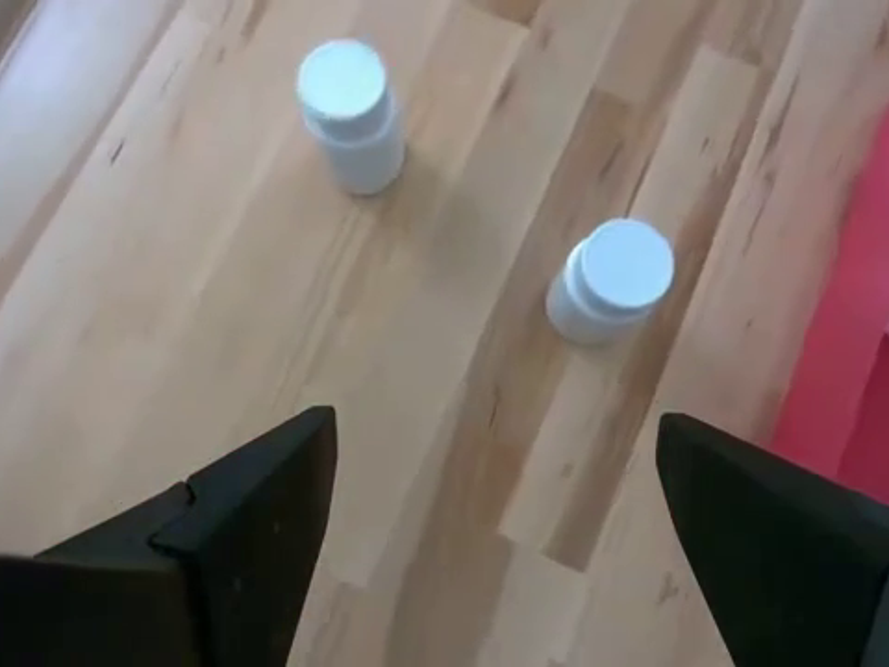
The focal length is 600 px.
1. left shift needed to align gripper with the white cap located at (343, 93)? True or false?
true
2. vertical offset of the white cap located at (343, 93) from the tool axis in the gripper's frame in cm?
6.6 centimeters up in the wrist view.
